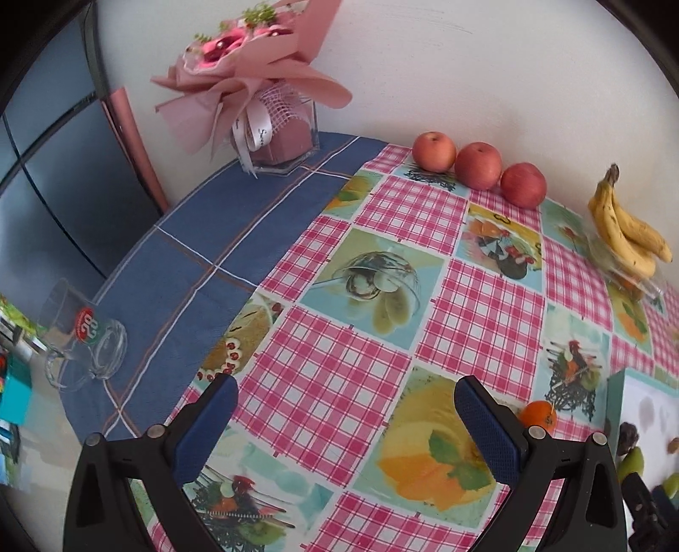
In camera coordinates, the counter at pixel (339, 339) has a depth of 22.5 cm.
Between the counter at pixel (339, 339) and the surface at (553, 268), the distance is 27.3 cm.
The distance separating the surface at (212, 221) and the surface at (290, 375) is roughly 25.9 cm.
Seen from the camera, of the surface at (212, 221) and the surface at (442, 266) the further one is the surface at (212, 221).
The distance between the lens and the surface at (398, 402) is 19.2 cm.
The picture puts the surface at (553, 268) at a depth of 24.4 cm.
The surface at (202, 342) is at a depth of 23.0 cm.
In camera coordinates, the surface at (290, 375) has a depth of 21.0 cm.
